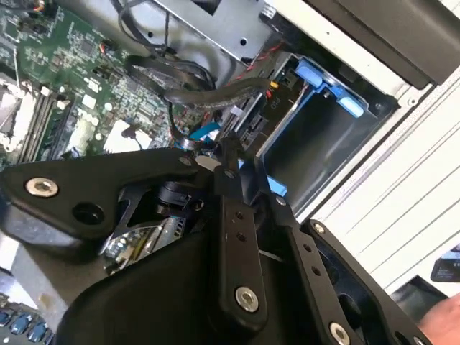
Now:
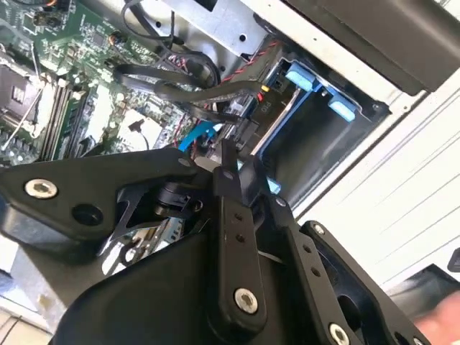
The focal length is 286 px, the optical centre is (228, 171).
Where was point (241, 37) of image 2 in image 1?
[242, 41]
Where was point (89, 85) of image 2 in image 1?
[74, 94]
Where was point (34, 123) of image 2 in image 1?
[9, 136]
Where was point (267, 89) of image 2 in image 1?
[277, 85]
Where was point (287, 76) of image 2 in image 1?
[296, 72]
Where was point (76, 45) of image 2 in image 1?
[62, 53]
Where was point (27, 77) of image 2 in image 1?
[6, 86]
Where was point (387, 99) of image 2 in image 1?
[395, 93]
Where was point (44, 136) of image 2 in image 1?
[21, 150]
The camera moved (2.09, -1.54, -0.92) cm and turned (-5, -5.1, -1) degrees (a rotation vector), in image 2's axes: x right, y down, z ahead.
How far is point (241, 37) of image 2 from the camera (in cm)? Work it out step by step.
Same point in image 1: (242, 41)
Lens distortion: small
With the camera's turn undone = (242, 41) rotated by (5, 5.1, 1) degrees = (272, 9)
Shift in x = 272 − 241 = 31 px
Pixels from centre = 272 − 228 = 44 px
Depth = (focal length × move right − pixels from centre × move ahead) / shift = (286 × 2.09 − 44 × (-0.92)) / 31 = (597.74 − (-40.48)) / 31 = 638.22 / 31 = 20.6 cm
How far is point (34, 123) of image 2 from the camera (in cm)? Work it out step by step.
Same point in image 1: (9, 136)
Lens distortion: small
With the camera's turn undone = (9, 136) rotated by (5, 5.1, 1) degrees = (45, 110)
Shift in y = 110 − 123 = -13 px
Pixels from centre = 110 − 171 = -61 px
Depth = (focal length × move down − pixels from centre × move ahead) / shift = (286 × (-1.54) − (-61) × (-0.92)) / (-13) = (-440.44 − 56.12) / (-13) = -496.56 / (-13) = 38.2 cm
